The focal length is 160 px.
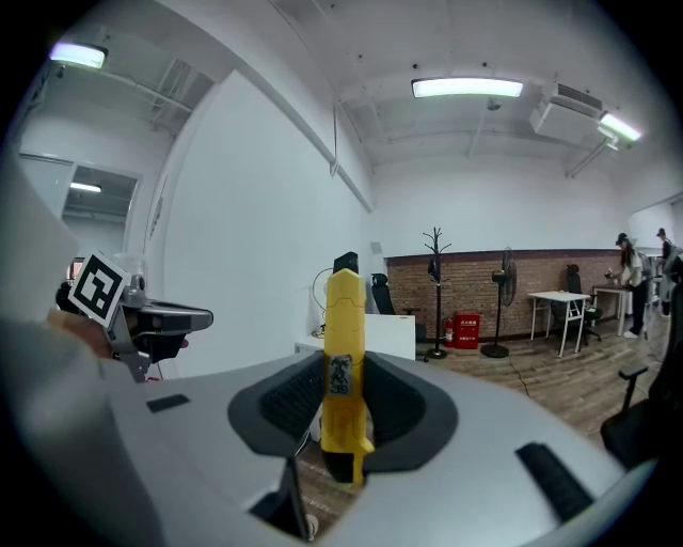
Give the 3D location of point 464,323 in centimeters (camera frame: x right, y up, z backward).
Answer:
(183.0, -76.1, -204.2)

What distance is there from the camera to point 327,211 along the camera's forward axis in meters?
1.272

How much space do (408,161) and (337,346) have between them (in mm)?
3391

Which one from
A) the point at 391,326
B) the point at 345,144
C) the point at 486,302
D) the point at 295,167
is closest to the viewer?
the point at 295,167

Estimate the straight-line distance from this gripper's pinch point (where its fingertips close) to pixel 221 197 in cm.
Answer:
68.1

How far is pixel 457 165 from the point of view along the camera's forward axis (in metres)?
2.144

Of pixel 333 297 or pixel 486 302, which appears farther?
pixel 486 302

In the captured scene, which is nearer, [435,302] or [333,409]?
[333,409]

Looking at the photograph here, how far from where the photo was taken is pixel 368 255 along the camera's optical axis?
95.39 inches

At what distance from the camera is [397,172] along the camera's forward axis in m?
2.581

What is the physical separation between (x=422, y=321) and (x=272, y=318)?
252.3 centimetres

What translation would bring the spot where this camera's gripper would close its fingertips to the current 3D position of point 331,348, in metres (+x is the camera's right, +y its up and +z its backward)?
(-0.002, -0.001, -0.002)

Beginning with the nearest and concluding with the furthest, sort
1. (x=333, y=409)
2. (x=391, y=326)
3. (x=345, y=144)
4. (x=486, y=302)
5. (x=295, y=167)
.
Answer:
(x=333, y=409)
(x=295, y=167)
(x=391, y=326)
(x=345, y=144)
(x=486, y=302)

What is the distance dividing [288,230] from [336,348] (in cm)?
84.8

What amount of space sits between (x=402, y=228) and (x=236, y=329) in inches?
103.64

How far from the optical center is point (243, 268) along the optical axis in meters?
0.590

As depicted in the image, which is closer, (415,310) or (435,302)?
(415,310)

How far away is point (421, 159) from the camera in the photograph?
2.404 m

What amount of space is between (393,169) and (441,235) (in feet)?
4.914

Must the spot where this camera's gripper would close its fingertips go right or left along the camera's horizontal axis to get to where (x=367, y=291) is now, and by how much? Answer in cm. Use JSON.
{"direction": "right", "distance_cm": 34.7}

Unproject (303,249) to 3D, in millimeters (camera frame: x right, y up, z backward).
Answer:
(-245, 143, -967)

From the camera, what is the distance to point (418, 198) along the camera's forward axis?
2.435 metres

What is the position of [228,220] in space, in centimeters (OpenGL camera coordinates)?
(-43.9, 20.0, -52.6)

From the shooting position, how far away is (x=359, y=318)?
116 millimetres

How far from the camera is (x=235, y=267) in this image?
55.4 centimetres

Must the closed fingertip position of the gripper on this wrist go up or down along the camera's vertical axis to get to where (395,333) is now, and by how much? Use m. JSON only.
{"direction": "down", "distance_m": 0.331}

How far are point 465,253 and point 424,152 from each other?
189.4 cm
